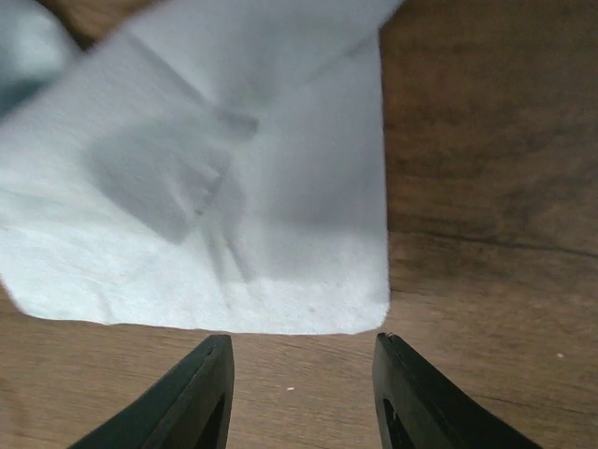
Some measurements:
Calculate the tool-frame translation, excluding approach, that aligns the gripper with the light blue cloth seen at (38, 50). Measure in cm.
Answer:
Left by 6.4 centimetres; up by 7.3 centimetres
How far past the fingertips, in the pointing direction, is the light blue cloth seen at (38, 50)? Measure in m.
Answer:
0.024 metres
